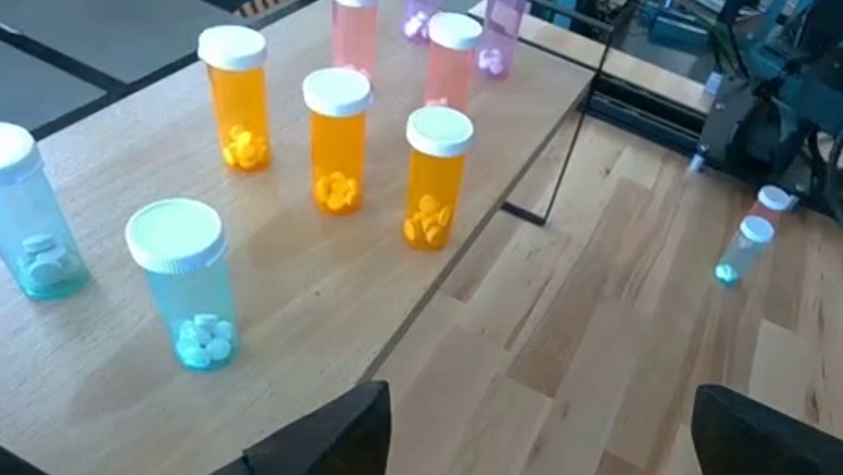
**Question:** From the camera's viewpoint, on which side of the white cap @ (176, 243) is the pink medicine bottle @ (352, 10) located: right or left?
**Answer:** right

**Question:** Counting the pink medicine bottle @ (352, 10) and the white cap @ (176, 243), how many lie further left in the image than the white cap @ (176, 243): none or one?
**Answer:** none

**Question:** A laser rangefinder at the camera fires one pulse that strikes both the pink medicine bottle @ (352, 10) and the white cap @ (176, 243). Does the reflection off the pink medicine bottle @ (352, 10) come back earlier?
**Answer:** no

